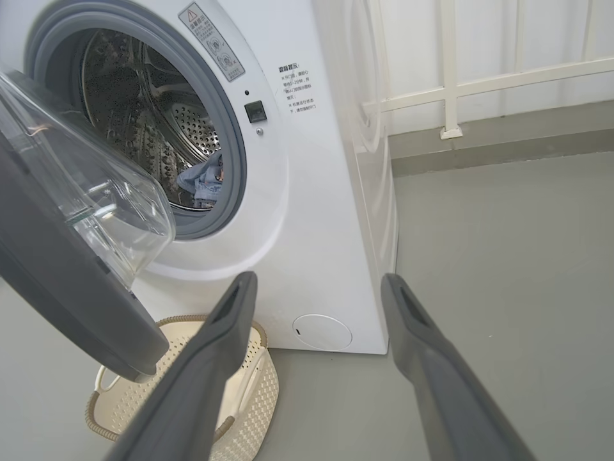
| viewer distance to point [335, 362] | 580 mm |
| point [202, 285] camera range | 535 mm |
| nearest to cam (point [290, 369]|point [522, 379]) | point [522, 379] |
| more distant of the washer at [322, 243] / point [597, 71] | point [597, 71] |
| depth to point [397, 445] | 448 mm |
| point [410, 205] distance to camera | 886 mm |
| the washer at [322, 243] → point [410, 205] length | 546 mm |
